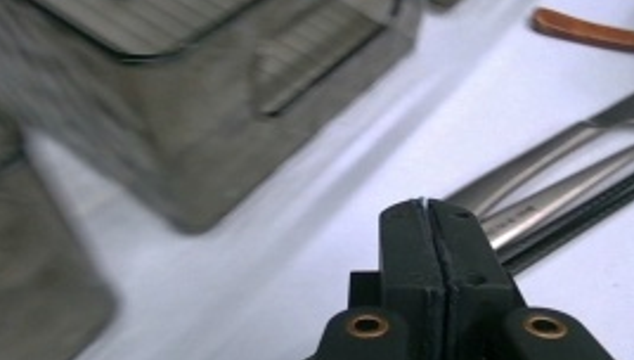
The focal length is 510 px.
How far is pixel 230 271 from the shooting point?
176 millimetres

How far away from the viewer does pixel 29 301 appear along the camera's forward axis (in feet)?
0.42

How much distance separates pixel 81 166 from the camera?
0.659 feet

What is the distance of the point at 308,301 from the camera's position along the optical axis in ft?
0.56

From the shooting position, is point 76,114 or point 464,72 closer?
point 76,114

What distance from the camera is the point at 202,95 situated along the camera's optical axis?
0.14 m

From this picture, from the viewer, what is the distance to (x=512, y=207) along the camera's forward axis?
19.3 centimetres

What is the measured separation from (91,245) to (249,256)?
53 mm

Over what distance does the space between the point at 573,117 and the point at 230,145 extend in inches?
6.39

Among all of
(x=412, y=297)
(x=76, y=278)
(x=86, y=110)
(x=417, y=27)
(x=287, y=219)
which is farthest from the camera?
(x=417, y=27)

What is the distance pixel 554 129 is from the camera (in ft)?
0.74

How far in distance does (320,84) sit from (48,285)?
10.9cm

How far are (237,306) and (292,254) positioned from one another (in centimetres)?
2.6

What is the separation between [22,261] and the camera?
12.0 centimetres

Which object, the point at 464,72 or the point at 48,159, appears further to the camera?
the point at 464,72

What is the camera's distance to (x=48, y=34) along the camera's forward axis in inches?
5.56

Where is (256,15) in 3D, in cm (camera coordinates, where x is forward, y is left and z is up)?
(14.3, 1.6, 4.4)

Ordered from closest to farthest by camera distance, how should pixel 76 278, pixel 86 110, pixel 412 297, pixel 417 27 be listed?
pixel 412 297
pixel 76 278
pixel 86 110
pixel 417 27

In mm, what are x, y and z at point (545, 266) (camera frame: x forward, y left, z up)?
(181, -85, -32)

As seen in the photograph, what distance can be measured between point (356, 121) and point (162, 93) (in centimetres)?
10.4

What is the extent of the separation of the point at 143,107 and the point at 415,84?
0.14 m

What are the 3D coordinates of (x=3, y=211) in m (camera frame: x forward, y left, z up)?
(0.110, 0.062, -0.007)
